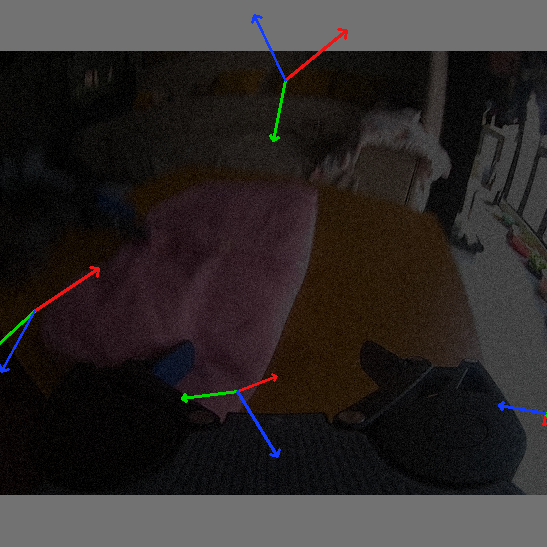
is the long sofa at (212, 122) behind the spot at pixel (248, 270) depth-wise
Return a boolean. true
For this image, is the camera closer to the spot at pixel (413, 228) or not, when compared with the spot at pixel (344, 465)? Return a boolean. false
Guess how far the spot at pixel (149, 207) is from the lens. 0.376 m
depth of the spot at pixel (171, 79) 1.691 m
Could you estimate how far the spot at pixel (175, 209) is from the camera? 0.277 m
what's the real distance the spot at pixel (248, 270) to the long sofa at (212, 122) 1.926 m
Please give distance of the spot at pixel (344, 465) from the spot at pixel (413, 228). 0.414 m
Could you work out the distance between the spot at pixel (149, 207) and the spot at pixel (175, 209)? 0.141 m
